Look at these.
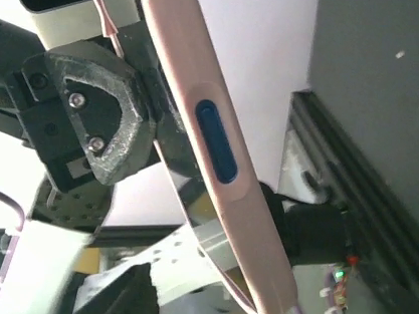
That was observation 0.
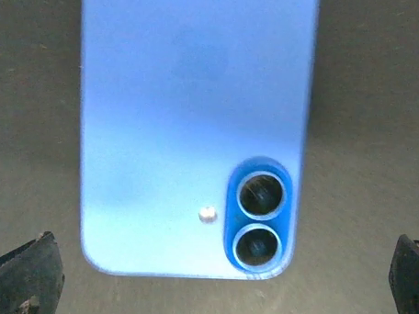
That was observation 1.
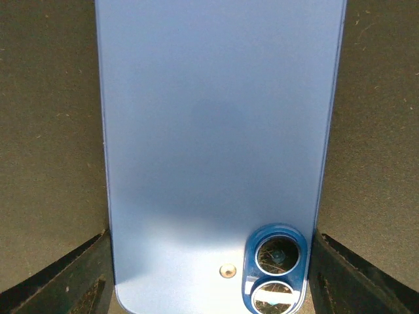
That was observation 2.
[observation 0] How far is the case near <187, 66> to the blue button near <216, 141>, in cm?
1.7
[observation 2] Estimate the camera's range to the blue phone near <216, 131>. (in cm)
8.0
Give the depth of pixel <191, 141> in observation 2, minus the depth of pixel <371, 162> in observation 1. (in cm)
-3.8
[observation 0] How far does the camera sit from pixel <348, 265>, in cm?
39.8
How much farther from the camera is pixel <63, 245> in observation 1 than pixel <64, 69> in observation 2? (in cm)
4.3
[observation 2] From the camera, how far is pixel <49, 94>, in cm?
8.5
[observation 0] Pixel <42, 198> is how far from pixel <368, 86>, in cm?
31.0
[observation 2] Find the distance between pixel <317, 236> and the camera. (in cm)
8.5
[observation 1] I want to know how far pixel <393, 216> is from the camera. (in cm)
12.3
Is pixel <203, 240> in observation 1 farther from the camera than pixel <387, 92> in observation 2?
yes
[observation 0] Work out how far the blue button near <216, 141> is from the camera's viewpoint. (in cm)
8.7
